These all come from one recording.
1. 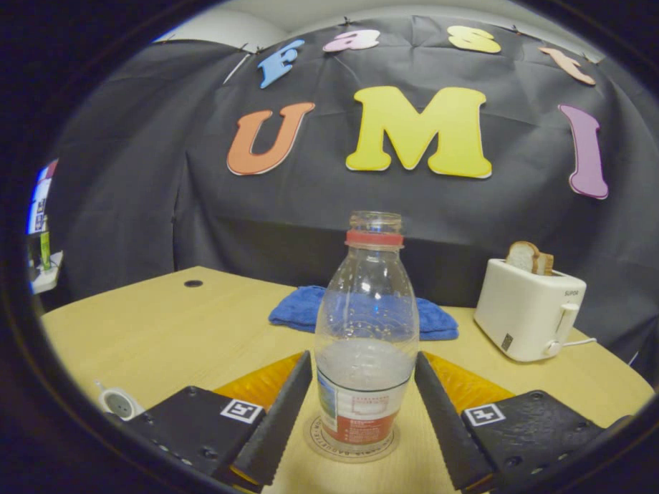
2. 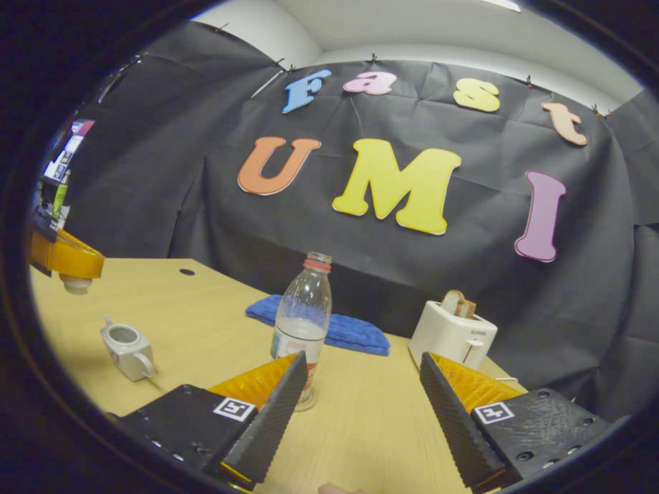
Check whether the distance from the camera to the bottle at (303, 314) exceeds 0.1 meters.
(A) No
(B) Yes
B

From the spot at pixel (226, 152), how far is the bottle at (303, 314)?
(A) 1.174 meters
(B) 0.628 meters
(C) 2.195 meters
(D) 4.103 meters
A

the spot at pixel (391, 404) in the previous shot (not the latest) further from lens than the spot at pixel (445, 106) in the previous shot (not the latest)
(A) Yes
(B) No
B

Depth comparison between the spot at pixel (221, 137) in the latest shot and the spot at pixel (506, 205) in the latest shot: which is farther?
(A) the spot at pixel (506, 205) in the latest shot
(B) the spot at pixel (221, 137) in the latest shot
B

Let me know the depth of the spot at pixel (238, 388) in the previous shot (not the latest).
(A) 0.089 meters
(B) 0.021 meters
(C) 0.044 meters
A

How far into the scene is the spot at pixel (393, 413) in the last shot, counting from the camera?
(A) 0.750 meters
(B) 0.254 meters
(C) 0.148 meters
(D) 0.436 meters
B

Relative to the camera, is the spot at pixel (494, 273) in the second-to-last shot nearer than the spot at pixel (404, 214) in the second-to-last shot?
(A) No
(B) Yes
B

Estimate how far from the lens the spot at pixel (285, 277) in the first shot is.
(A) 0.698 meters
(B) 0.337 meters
A

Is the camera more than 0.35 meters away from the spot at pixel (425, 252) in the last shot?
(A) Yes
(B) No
A

